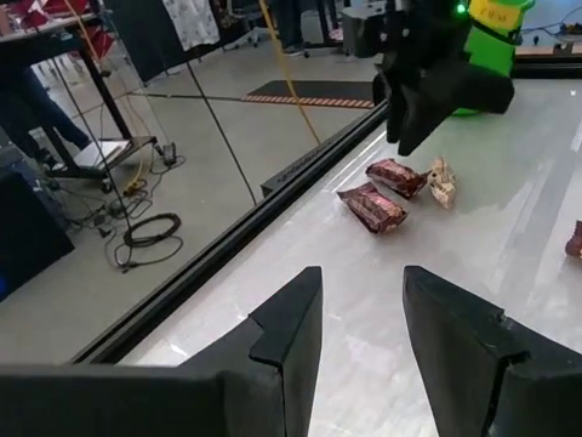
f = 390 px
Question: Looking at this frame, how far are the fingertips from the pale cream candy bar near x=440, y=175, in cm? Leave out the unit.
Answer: 32.7

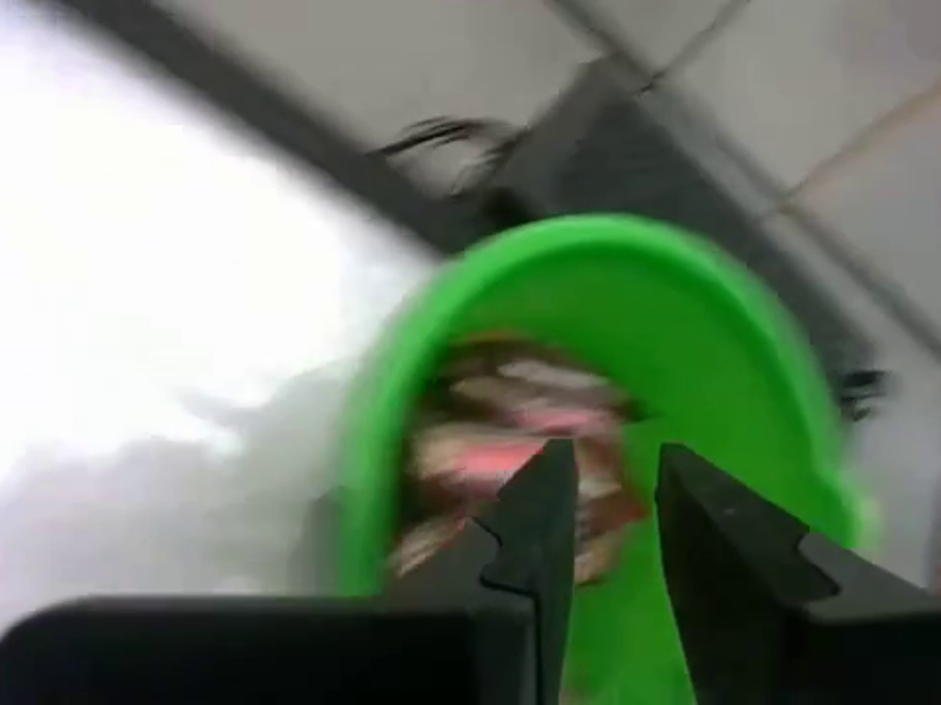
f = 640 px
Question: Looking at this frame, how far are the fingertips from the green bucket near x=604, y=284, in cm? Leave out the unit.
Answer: 10.9

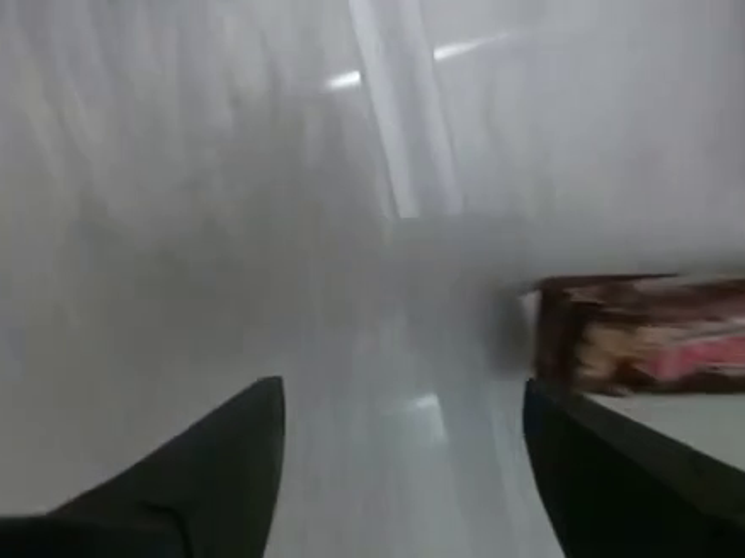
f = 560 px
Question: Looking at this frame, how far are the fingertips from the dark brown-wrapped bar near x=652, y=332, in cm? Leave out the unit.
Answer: 6.3

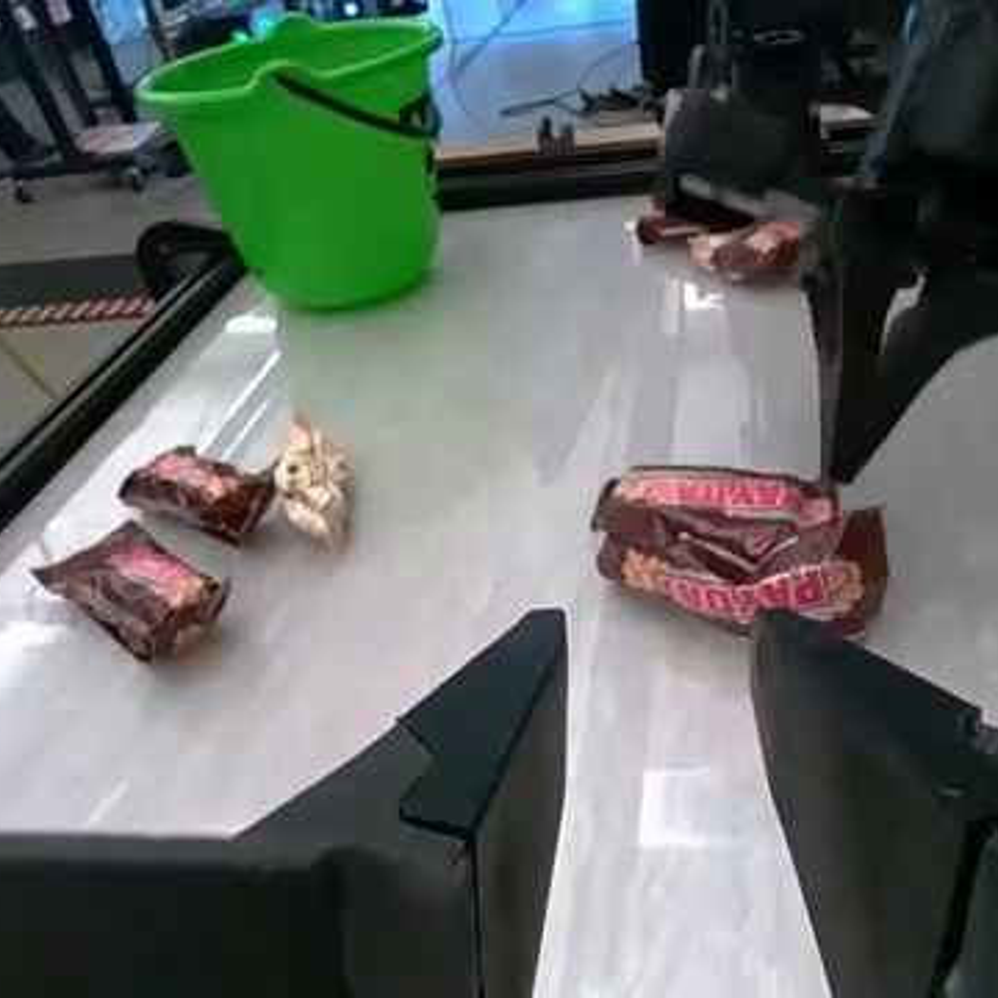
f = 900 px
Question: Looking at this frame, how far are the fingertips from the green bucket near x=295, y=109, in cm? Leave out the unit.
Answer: 42.1

